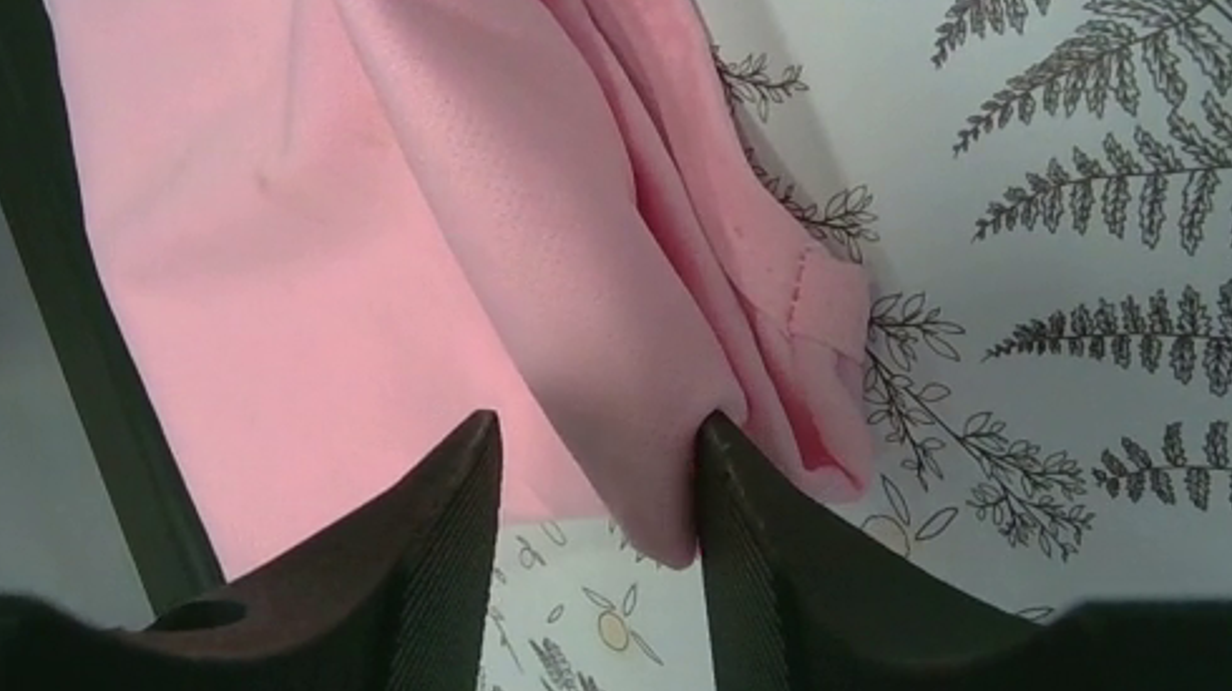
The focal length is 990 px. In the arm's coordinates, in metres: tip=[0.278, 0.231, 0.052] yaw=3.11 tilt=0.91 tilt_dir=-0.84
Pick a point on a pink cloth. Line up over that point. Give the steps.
Pink cloth: pixel (416, 169)
Where the gripper would land: (595, 431)
Offset right in the image ≈ -0.017 m
Offset up in the image ≈ 0.039 m
Image right, in the arm's axes = (cos(yaw), sin(yaw)) = (cos(3.11), sin(3.11)) = (-1.000, 0.032)
Image up, in the arm's axes = (-sin(yaw), cos(yaw)) = (-0.032, -1.000)
Move = offset right * image right + offset up * image up = -0.017 * (-1.000, 0.032) + 0.039 * (-0.032, -1.000) = (0.016, -0.040) m
Goal = tip + move = (0.278, 0.231) + (0.016, -0.040) = (0.294, 0.191) m
Distance to move = sqrt(0.016^2 + (-0.040)^2) = 0.043 m
Lined up before the move (within 0.02 m)? 0.043 >= 0.02, so no
